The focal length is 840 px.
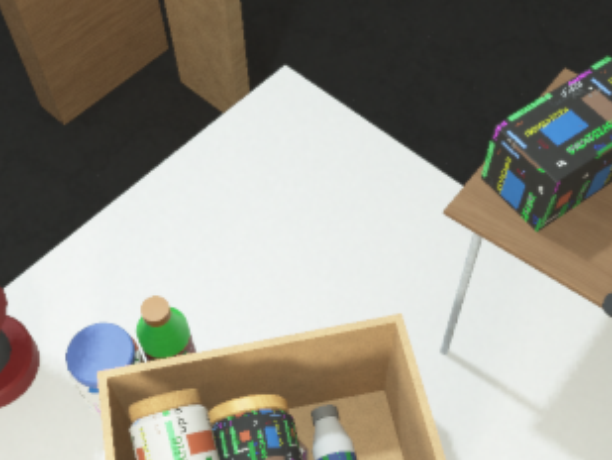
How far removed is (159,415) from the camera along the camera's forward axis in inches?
28.38

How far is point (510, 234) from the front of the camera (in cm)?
73.4

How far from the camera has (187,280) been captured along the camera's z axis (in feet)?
3.423

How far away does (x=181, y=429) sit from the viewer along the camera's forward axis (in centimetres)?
71.8

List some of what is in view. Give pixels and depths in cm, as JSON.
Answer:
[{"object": "bottle", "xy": [163, 330], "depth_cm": 86.3}]

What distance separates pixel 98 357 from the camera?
865 mm

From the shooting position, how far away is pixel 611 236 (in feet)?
2.400

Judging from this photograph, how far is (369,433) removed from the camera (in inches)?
36.39

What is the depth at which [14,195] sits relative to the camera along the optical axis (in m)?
2.230
